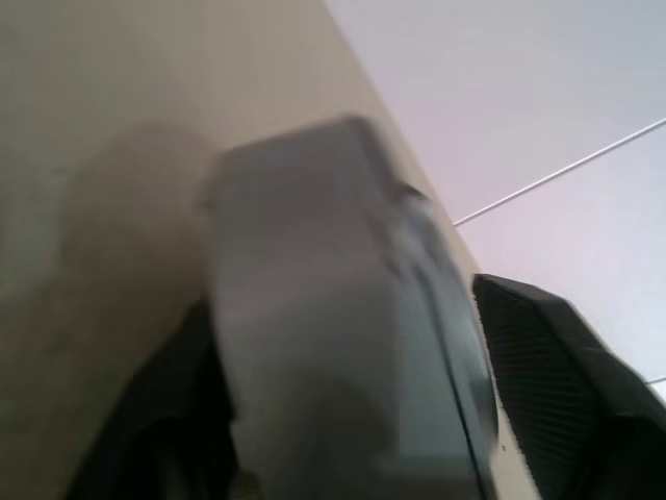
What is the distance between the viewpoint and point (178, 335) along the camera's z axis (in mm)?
70

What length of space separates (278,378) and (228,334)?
11mm

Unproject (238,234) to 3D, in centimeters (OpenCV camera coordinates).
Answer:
(-1.6, -0.3, 7.4)

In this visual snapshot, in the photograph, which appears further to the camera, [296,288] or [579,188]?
[579,188]

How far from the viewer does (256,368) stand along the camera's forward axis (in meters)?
0.065

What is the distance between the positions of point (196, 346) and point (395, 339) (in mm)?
32

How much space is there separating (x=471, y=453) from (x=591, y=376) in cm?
2.2

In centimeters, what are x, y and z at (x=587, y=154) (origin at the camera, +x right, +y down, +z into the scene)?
(36.1, -13.4, 56.7)

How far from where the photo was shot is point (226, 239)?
0.240ft

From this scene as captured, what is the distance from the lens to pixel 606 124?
54.6 centimetres

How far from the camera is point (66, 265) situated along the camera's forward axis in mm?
79

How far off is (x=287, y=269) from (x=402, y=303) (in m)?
0.019

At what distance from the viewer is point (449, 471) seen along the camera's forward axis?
61 millimetres

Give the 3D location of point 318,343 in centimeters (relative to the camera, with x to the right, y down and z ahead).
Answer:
(-0.2, 1.4, 6.4)

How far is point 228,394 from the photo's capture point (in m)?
0.066

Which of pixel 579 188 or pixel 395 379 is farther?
pixel 579 188

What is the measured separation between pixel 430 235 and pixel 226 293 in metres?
0.037

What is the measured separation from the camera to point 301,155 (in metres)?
0.085

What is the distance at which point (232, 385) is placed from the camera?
0.066m

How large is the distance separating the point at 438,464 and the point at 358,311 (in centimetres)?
2.5
